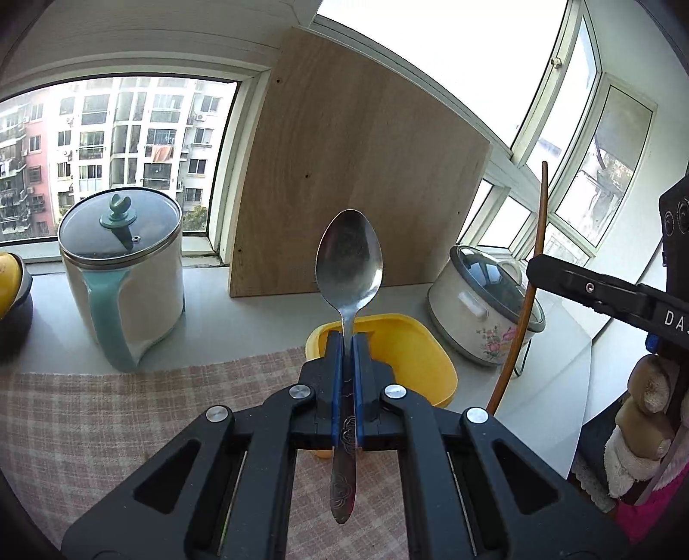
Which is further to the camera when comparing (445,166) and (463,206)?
(463,206)

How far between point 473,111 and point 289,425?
2.655 ft

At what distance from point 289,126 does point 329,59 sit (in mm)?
113

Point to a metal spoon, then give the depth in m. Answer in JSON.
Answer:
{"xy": [349, 259], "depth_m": 0.139}

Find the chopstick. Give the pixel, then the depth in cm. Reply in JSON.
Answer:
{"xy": [525, 315], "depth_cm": 12.6}

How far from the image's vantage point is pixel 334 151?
0.36m

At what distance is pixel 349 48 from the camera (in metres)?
0.27

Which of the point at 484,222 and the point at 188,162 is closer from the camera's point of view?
the point at 188,162

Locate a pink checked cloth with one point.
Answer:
[86,422]

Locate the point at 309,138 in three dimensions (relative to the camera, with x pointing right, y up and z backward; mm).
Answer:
(-49, 182, -327)

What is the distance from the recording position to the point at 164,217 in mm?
247

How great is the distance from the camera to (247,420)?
0.07 meters

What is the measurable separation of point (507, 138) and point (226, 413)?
1043 millimetres

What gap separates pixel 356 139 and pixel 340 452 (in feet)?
1.28

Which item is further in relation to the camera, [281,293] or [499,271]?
[499,271]

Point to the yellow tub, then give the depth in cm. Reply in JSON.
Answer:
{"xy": [414, 349], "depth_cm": 29.2}

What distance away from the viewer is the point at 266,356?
33.8 cm

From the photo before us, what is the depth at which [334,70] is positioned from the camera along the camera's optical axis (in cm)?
28.4

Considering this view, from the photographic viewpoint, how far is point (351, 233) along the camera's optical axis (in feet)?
0.47

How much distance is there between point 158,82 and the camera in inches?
9.33

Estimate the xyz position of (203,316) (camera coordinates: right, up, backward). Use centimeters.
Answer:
(-20.9, -6.5, -34.5)
